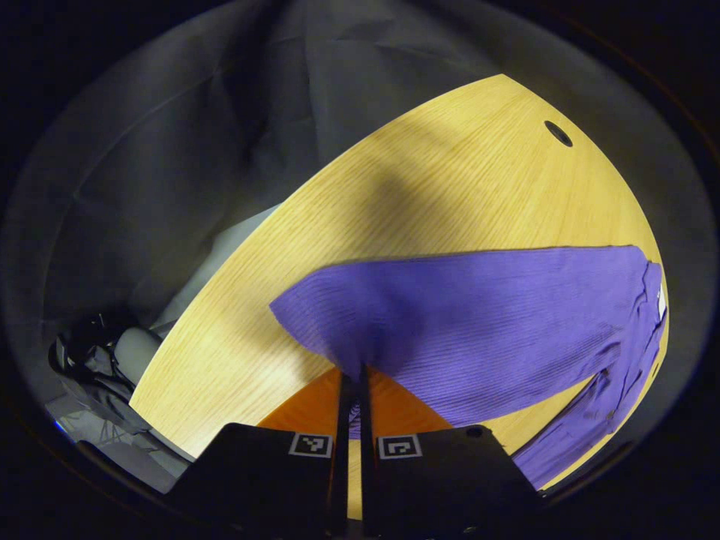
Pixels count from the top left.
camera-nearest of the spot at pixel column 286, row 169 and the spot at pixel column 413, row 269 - The spot at pixel column 413, row 269
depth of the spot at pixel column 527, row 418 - 5.6 inches
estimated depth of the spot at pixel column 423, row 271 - 6.0 inches
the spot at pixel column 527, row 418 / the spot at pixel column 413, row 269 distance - 8.0 inches
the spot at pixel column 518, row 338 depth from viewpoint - 5.9 inches
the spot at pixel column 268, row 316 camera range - 5.6 inches
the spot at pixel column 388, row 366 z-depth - 5.5 inches
